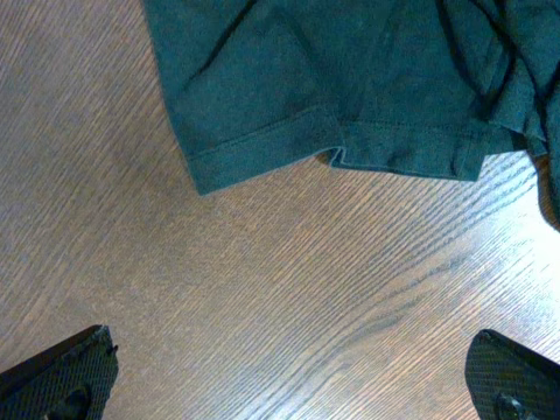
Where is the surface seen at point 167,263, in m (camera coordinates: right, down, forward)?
(-0.071, 0.034, 0.241)

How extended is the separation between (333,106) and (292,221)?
0.227 ft

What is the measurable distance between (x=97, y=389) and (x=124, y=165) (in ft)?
0.547

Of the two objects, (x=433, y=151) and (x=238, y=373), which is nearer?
(x=433, y=151)

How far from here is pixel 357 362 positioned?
0.777 ft

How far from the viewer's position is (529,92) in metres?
0.178

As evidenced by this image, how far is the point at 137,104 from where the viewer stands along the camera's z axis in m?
0.222

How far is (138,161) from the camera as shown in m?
0.229

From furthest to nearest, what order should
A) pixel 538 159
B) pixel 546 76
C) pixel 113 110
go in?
pixel 113 110
pixel 538 159
pixel 546 76

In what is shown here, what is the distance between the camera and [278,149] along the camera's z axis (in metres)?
0.210

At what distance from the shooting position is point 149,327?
9.98 inches

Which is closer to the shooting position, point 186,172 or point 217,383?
point 186,172

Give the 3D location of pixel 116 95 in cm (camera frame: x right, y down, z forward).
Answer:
(-9.5, -6.7, 22.2)

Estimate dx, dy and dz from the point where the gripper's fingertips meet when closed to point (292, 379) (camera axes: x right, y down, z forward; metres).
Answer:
(0.006, 0.076, 0.151)

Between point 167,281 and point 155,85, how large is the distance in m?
0.120

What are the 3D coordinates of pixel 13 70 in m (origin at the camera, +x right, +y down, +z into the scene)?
(-0.159, -0.083, 0.228)

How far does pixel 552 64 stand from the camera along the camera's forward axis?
0.173m

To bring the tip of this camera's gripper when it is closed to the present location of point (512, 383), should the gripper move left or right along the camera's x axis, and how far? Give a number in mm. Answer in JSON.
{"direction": "right", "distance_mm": 45}

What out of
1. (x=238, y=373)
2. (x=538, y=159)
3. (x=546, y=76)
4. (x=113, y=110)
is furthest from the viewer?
(x=238, y=373)

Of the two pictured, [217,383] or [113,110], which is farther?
[217,383]

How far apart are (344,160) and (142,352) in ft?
0.611

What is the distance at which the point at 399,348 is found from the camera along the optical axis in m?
0.231

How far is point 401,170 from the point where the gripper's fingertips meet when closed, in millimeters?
138

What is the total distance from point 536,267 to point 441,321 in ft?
0.199

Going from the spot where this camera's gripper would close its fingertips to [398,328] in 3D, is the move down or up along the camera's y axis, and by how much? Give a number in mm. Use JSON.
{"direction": "down", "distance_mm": 37}

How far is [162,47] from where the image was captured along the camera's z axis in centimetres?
21.0

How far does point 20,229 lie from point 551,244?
1.067ft
